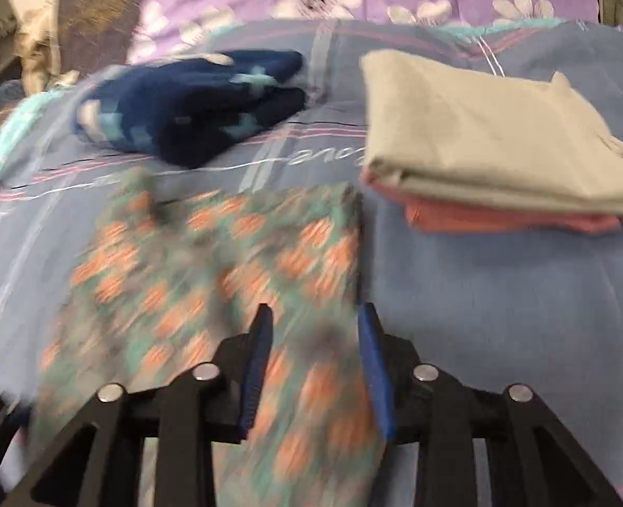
**Question:** Estimate the distance between the camera and the point at (229, 178). I need it in meters.
**Answer:** About 0.263 meters

**Question:** Estimate how far the point at (361, 169) lies from the point at (408, 256) in the physical scene. I need it in meters.
**Answer:** About 0.087 meters

**Question:** Not the pixel distance, the real one: how far is the point at (497, 257) from the point at (526, 189) (meters)?
**Answer:** About 0.046 meters

**Question:** Measure the straight-line distance from the point at (229, 178) to the point at (110, 271). I need it in meters.
**Answer:** About 0.126 meters

**Question:** Guess how far the point at (585, 272) is from the lens. I need it in meters.
**Answer:** About 0.147 meters

